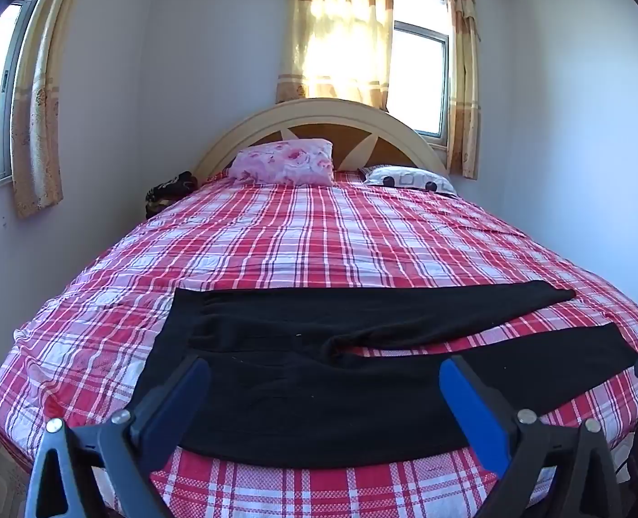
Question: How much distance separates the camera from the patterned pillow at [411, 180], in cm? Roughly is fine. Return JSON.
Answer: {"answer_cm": 143}

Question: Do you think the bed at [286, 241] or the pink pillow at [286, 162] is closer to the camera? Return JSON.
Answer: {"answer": "bed"}

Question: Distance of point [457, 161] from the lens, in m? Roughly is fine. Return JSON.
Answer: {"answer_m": 1.66}

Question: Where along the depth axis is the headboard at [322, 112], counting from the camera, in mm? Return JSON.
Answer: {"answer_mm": 1515}

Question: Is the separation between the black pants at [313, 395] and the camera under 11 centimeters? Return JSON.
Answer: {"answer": false}

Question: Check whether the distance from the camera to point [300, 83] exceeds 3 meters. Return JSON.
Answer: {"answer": false}

